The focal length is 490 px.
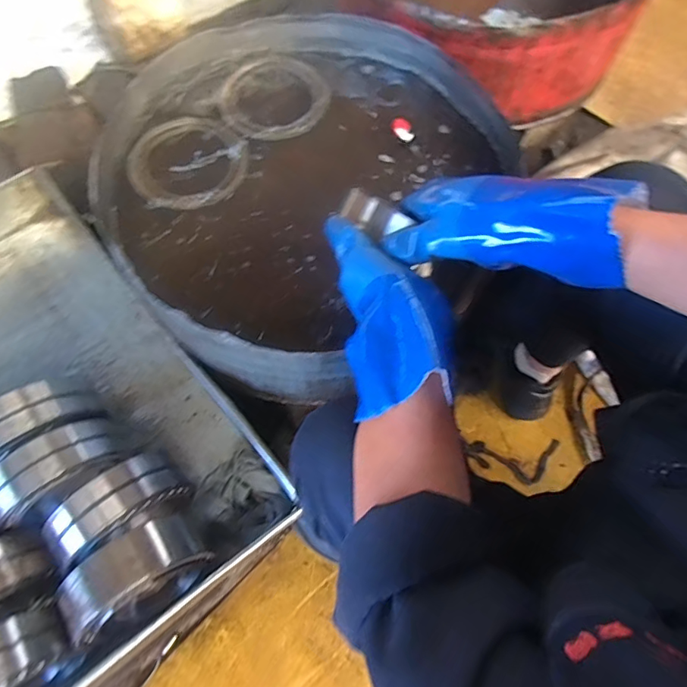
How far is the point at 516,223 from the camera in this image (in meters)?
0.36

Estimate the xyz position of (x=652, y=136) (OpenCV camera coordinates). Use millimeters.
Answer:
(502, -335, 790)

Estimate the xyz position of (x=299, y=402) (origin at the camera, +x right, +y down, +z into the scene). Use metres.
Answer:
(-0.064, 0.085, 0.706)

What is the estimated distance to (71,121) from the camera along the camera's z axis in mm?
1066

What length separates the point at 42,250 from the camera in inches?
33.46

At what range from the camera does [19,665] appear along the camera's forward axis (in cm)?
50.8

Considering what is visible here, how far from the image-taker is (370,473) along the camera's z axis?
1.129 feet

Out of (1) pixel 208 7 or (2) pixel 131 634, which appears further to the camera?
(1) pixel 208 7

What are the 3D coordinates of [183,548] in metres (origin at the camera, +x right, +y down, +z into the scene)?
(-0.188, 0.242, 0.573)

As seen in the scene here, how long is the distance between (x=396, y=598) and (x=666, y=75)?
1.38 meters

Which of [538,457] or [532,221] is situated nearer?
[532,221]

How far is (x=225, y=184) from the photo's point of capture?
69.4cm

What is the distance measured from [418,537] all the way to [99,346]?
669mm

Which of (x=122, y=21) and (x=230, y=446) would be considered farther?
(x=122, y=21)

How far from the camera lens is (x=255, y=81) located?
30.51 inches

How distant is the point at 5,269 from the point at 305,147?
1.860ft

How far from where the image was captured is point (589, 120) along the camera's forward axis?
1.13 meters

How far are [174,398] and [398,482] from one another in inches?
20.52

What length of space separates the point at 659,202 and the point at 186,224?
1.830 feet

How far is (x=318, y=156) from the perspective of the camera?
2.274 ft

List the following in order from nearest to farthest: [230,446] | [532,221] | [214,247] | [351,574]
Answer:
[351,574] < [532,221] < [214,247] < [230,446]

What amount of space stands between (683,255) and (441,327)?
0.17 m

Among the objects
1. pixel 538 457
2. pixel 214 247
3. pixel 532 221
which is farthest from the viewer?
pixel 538 457
